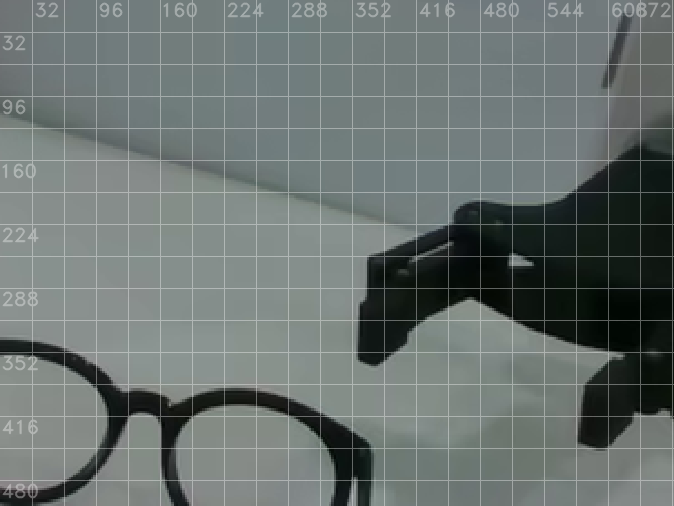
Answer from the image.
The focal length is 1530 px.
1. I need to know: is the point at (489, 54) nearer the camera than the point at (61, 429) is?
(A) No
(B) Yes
A
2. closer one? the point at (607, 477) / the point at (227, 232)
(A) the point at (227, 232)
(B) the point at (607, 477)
B
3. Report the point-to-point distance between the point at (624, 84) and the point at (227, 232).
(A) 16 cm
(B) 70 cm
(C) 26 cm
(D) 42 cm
C
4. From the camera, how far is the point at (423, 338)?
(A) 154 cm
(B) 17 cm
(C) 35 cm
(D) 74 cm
D
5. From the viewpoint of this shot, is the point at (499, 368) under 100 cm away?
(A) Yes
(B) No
A
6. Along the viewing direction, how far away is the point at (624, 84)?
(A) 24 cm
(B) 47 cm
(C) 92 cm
C
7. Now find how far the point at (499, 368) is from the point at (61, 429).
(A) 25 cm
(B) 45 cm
A
